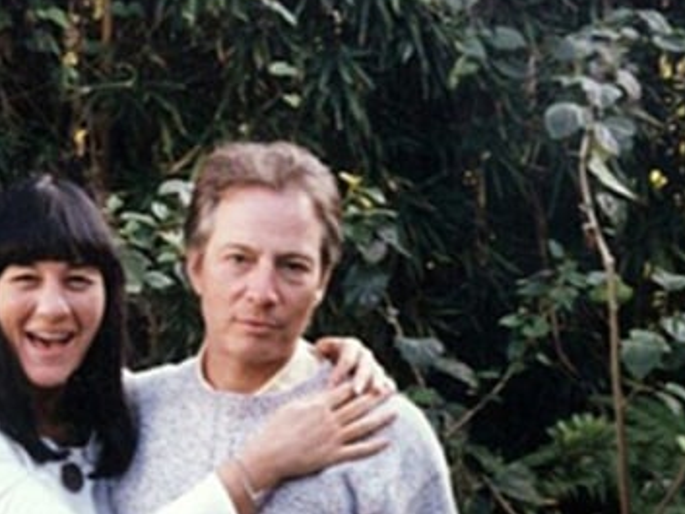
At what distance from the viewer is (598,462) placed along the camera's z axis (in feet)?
9.40

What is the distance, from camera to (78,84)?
278 centimetres

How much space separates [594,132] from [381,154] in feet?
1.03

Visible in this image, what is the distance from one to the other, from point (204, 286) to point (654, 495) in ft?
4.22

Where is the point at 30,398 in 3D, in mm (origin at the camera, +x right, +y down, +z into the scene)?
(-302, 137, 1845)

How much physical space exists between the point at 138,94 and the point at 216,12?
162 millimetres

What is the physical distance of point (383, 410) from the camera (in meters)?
1.74

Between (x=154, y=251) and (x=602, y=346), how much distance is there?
2.34 ft

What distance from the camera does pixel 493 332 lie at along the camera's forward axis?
9.58 ft

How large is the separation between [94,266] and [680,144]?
135 centimetres

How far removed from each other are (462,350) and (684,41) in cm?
56

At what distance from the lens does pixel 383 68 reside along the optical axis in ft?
9.39

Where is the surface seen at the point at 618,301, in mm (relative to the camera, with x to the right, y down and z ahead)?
(396, 65, 2796)

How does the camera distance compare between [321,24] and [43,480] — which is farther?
[321,24]

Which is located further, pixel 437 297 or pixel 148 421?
pixel 437 297

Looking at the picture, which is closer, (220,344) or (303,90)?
(220,344)

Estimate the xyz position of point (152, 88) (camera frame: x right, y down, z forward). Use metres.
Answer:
(-0.28, -0.24, 2.79)

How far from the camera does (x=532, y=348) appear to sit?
283 cm

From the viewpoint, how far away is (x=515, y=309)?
292 cm

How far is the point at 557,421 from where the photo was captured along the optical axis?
2.92 meters

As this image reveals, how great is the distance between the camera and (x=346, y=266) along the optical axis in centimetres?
275
